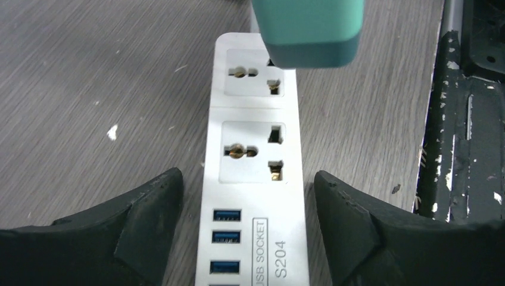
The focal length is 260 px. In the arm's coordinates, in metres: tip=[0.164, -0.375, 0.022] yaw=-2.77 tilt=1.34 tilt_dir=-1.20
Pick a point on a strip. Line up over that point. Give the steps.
Strip: pixel (253, 185)
Spot straight below the gripper: (248, 175)
Gap right in the image ≈ 0.003 m
Gap up in the image ≈ -0.013 m
Image right, in the arm's axes = (cos(yaw), sin(yaw)) = (cos(-2.77), sin(-2.77)) = (-0.932, -0.363)
Image up, in the arm's axes = (-sin(yaw), cos(yaw)) = (0.363, -0.932)
Move = gap right * image right + gap up * image up = 0.003 * (-0.932, -0.363) + (-0.013) * (0.363, -0.932) = (-0.008, 0.011) m
New position = tip + move = (0.164, -0.375) + (-0.008, 0.011) = (0.156, -0.364) m
Distance to move = sqrt((-0.008)^2 + 0.011^2) = 0.014 m
Already lined up (within 0.02 m)? 0.014 < 0.02, so yes
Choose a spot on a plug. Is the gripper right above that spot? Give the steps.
Plug: pixel (306, 30)
Spot straight below the gripper: (248, 175)
Gap right in the image ≈ 0.014 m
Gap up in the image ≈ 0.000 m
Image right, in the arm's axes = (cos(yaw), sin(yaw)) = (cos(-2.77), sin(-2.77)) = (-0.932, -0.363)
Image up, in the arm's axes = (-sin(yaw), cos(yaw)) = (0.363, -0.932)
Move = gap right * image right + gap up * image up = 0.014 * (-0.932, -0.363) + 0.000 * (0.363, -0.932) = (-0.013, -0.005) m
New position = tip + move = (0.164, -0.375) + (-0.013, -0.005) = (0.151, -0.380) m
Distance to move = sqrt((-0.013)^2 + (-0.005)^2) = 0.014 m
Lined up (within 0.02 m)? 0.014 < 0.02, so yes
